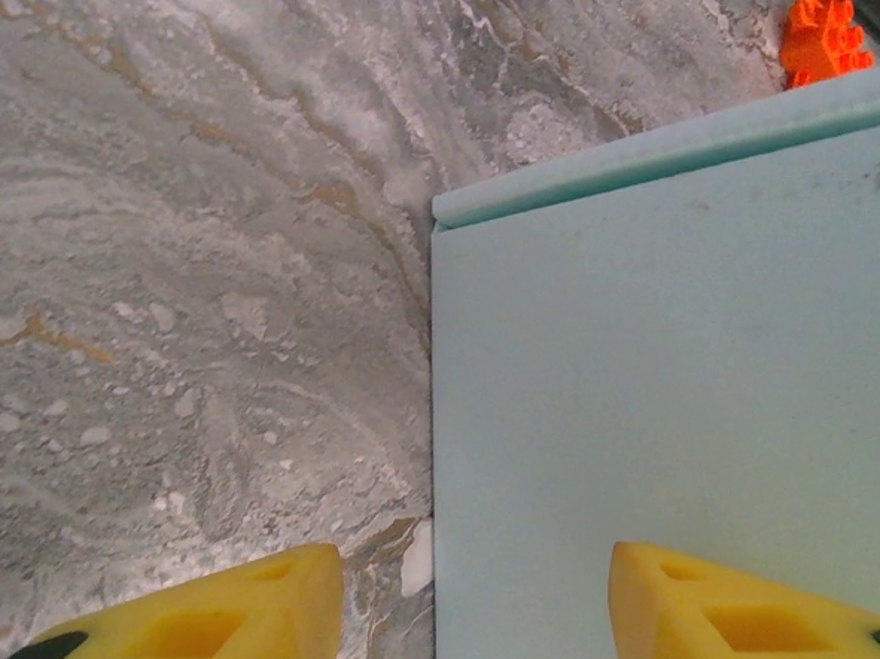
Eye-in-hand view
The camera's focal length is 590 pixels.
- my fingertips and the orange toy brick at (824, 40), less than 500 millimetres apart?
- yes
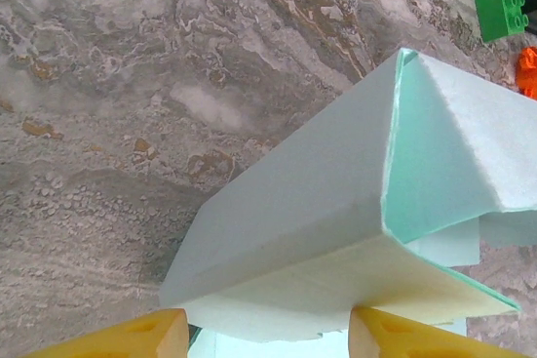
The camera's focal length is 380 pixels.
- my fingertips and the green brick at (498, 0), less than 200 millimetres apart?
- no
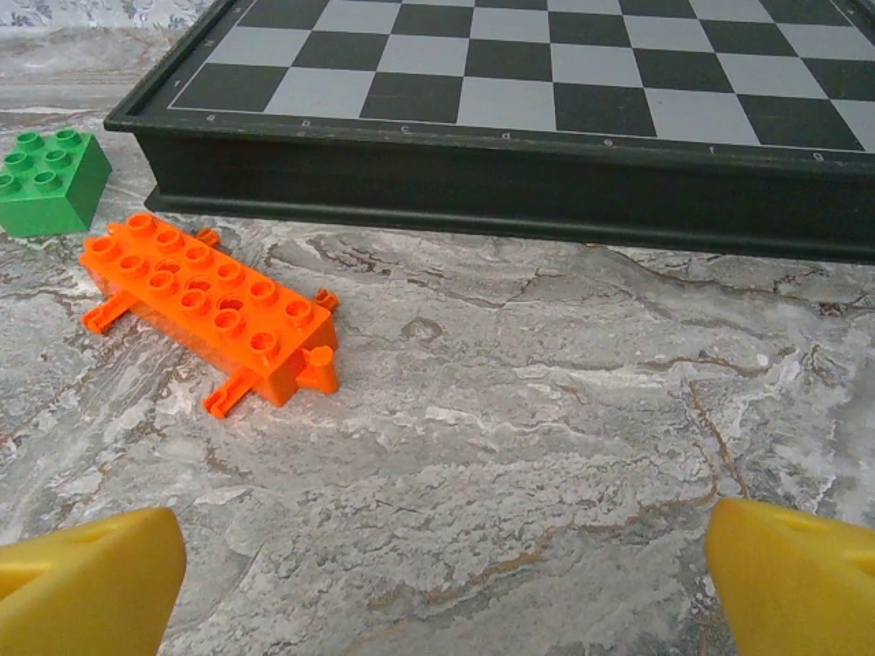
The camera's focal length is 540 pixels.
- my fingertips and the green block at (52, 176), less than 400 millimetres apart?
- yes
